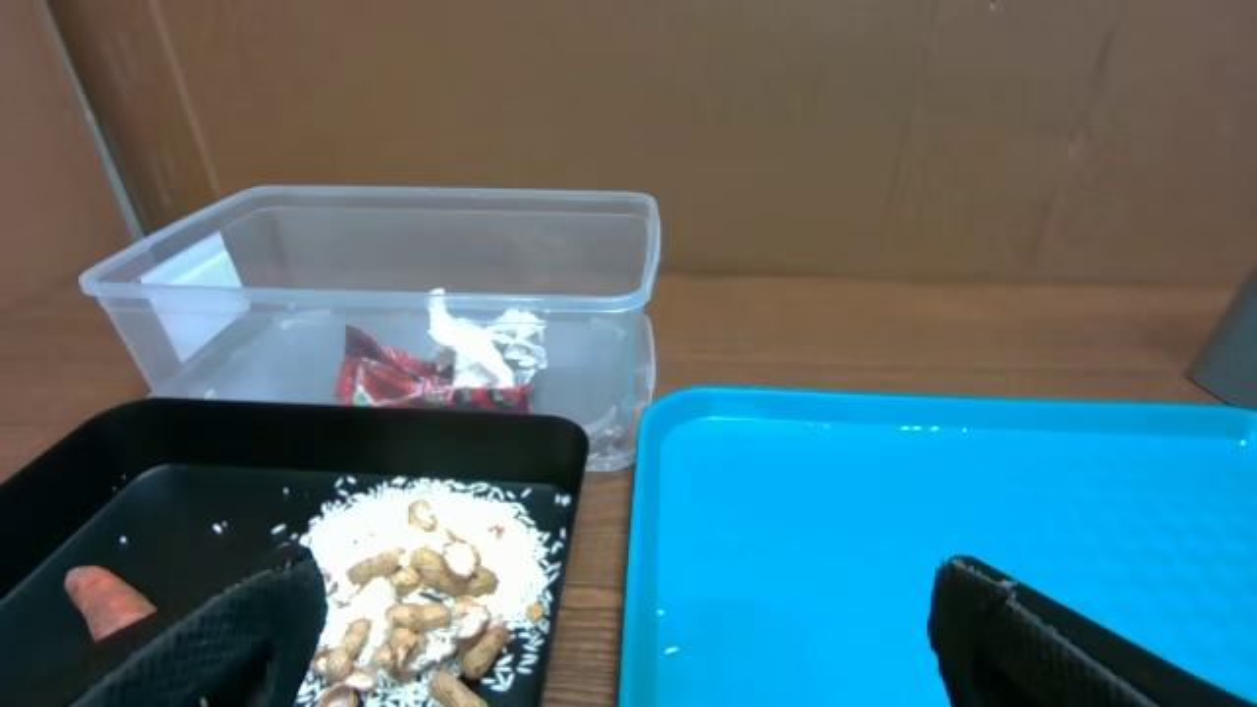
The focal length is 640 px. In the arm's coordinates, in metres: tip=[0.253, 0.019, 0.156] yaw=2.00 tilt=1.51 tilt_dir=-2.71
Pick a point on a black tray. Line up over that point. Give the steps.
Black tray: pixel (171, 468)
Spot straight below the gripper: below the image
Offset right in the image ~ -0.258 m
Offset up in the image ~ 0.213 m
Image right, in the arm's axes = (cos(yaw), sin(yaw)) = (cos(2.00), sin(2.00)) = (-0.416, 0.909)
Image up, in the arm's axes = (-sin(yaw), cos(yaw)) = (-0.909, -0.416)
Move = offset right * image right + offset up * image up = -0.258 * (-0.416, 0.909) + 0.213 * (-0.909, -0.416) = (-0.086, -0.323) m
New position = tip + move = (0.253, 0.019) + (-0.086, -0.323) = (0.167, -0.304) m
Length of the move = sqrt((-0.086)**2 + (-0.323)**2) = 0.334 m
Lined up before the move (within 0.02 m)? 0.334 >= 0.02, so no
